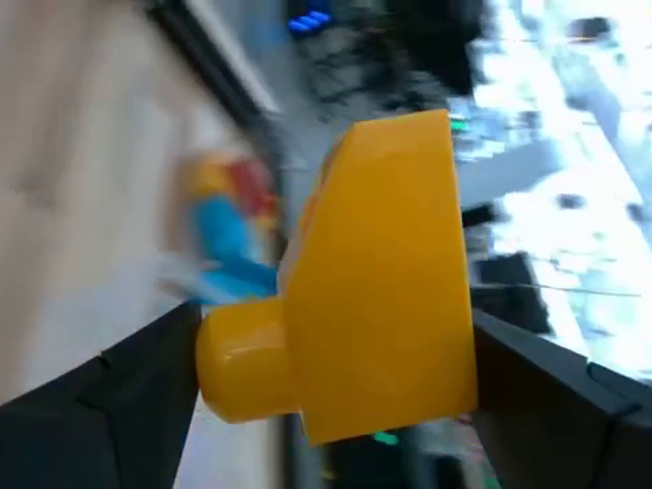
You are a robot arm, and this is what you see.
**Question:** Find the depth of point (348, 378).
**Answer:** 88 mm

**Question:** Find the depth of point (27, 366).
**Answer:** 235 mm

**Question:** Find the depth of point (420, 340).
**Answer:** 88 mm

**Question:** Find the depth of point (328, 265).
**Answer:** 86 mm

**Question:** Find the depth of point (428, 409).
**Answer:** 89 mm

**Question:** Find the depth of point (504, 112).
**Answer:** 4128 mm

